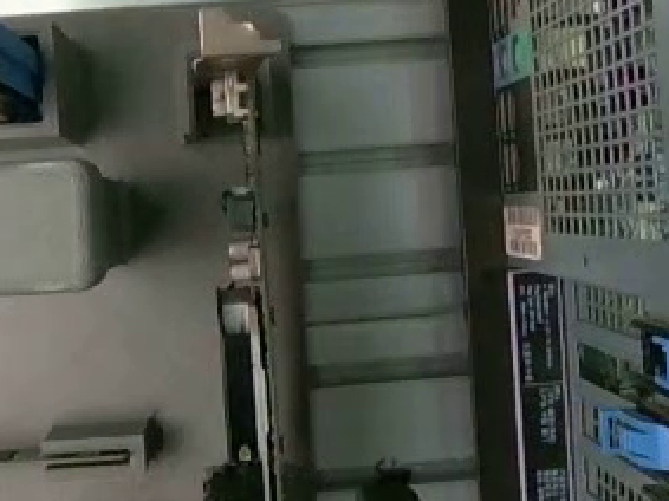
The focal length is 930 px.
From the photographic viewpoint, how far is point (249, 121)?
26.4cm

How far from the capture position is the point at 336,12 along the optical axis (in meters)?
0.344

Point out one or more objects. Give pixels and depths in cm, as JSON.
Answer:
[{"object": "case", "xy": [592, 10], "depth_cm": 24.6}, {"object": "grey holder tray", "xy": [145, 360], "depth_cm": 33.9}, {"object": "gpu", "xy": [244, 339], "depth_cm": 26.7}]

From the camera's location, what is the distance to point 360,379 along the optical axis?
35.3cm

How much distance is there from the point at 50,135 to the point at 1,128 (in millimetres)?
16

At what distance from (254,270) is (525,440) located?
0.438 feet

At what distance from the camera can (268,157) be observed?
341 millimetres

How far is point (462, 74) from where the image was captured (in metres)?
0.333

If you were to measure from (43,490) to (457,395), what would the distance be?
15.7 centimetres

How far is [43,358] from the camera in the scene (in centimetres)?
33.5

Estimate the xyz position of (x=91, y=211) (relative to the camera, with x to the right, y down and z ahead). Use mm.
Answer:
(-53, -9, 200)

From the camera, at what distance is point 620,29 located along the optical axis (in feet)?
0.748

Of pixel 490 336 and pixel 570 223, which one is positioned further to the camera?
pixel 490 336

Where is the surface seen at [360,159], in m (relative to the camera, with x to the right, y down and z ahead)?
(0.009, -0.034, 0.348)

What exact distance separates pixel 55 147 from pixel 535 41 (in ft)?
0.551

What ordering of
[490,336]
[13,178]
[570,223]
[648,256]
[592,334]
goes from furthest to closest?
[490,336], [592,334], [570,223], [648,256], [13,178]

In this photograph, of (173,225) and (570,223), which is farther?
(173,225)

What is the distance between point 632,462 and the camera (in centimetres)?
22.9
